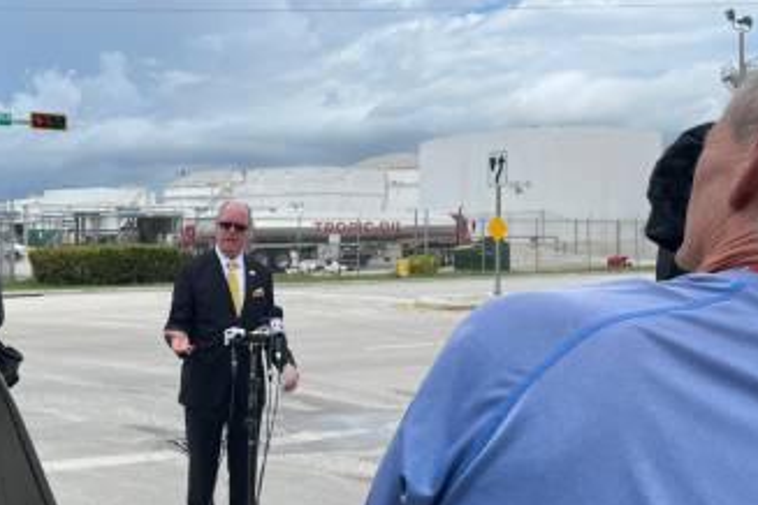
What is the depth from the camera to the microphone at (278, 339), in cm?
454.3
